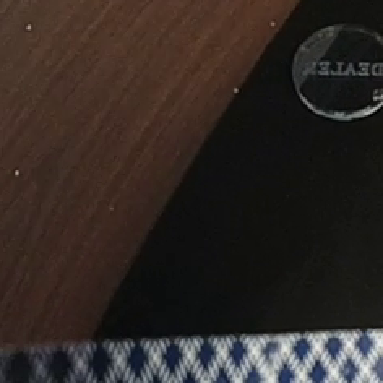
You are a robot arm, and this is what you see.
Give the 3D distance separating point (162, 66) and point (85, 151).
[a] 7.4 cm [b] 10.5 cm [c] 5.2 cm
a
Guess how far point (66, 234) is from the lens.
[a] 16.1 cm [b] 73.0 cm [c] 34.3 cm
c
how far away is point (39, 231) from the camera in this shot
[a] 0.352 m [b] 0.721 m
a
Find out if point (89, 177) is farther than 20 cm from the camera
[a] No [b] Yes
b
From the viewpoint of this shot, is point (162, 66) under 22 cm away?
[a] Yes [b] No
b
